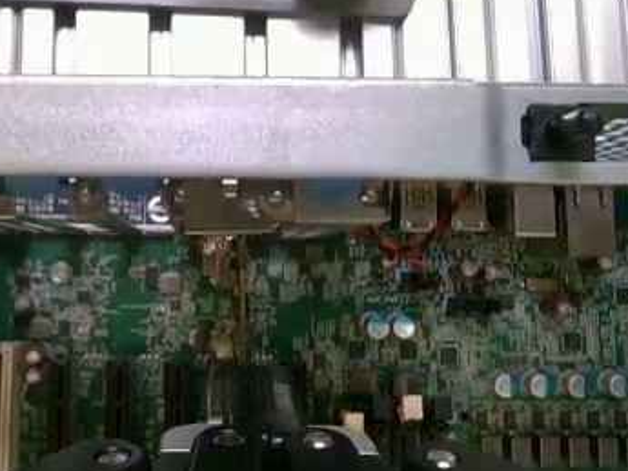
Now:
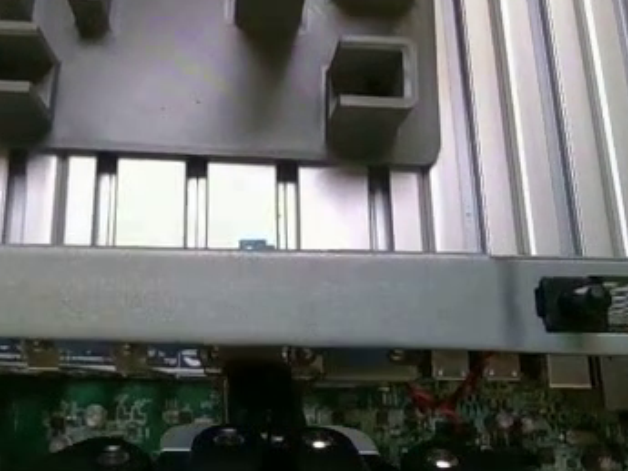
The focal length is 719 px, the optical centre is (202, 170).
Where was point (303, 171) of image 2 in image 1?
[272, 23]
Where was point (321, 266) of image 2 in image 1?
[293, 93]
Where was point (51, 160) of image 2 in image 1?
[5, 13]
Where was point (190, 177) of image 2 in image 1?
[153, 30]
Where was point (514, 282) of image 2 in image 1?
[500, 109]
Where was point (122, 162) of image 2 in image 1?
[81, 15]
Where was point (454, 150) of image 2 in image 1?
[429, 1]
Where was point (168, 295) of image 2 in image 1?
[127, 125]
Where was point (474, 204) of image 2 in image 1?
[447, 58]
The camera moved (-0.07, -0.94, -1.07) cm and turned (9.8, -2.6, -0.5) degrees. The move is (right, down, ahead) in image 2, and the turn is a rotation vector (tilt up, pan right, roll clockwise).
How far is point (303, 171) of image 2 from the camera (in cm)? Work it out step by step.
In image 1: (272, 23)
Lens distortion: small
With the camera's turn undone = (272, 23) rotated by (-9.8, 2.6, 0.5) degrees = (304, 148)
Disparity in y = 148 - 171 = -23 px
Pixels from centre = 148 - 170 = -22 px
Depth = (focal length × move down - pixels from centre × move ahead) / disparity = (719 × (-0.94) - (-22) × (-1.07)) / (-23) = (-675.86 - 23.54) / (-23) = -699.4 / (-23) = 30.4 cm
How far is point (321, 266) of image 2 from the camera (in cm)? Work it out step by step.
In image 1: (293, 93)
Lens distortion: small
With the camera's turn undone = (293, 93) rotated by (-9.8, 2.6, 0.5) degrees = (326, 217)
Disparity in y = 217 - 266 = -49 px
Pixels from centre = 217 - 170 = 47 px
Depth = (focal length × move down - pixels from centre × move ahead) / disparity = (719 × (-0.94) - 47 × (-1.07)) / (-49) = (-675.86 - (-50.29)) / (-49) = -625.57 / (-49) = 12.8 cm
